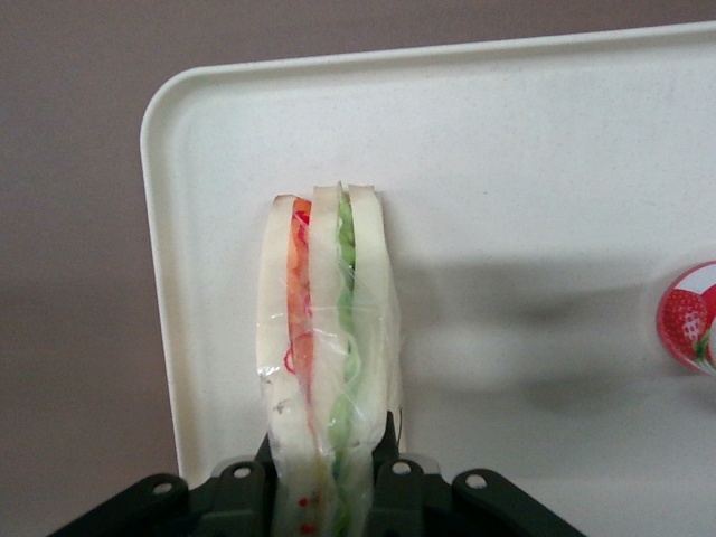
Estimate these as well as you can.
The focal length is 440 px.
### wrapped wedge visible? True or false?
True

